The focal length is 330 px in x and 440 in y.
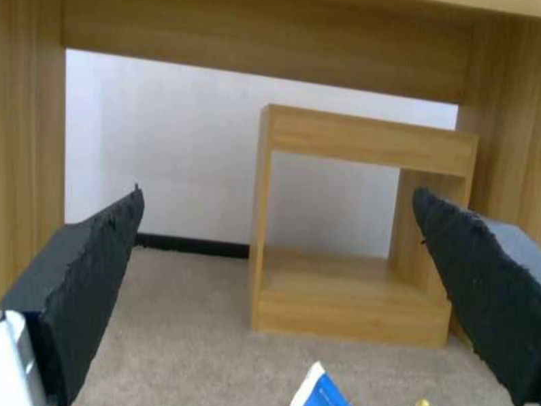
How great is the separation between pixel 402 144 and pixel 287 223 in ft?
1.982

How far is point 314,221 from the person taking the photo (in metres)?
1.436

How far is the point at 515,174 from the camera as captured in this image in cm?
89.7

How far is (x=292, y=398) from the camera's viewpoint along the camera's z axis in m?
0.735

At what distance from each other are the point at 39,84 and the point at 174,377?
0.714 metres

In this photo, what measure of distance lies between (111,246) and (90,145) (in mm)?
1430

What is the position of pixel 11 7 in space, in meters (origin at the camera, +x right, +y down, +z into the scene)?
(-0.620, -0.351, 0.746)

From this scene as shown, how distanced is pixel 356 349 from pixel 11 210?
96.1 cm

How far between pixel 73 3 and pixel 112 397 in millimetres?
885

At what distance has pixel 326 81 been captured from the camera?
110.4cm

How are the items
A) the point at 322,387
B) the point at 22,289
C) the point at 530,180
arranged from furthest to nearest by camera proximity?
1. the point at 530,180
2. the point at 322,387
3. the point at 22,289

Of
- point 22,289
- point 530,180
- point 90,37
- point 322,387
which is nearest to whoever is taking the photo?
point 22,289

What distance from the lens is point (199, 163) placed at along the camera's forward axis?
1.384 m

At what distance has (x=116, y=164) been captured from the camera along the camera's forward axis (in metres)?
1.344

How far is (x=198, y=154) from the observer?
138.0 centimetres

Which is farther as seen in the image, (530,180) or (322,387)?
(530,180)

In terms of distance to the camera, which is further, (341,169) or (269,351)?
(341,169)

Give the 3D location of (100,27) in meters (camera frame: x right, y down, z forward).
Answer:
(-0.541, -0.417, 1.009)

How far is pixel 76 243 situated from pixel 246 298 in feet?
3.473

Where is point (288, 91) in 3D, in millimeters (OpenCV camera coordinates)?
(69, -349, 1388)

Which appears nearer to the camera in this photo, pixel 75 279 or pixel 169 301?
pixel 75 279

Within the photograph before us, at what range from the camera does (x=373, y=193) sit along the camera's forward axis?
1449mm

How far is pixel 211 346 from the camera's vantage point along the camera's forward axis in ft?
2.804
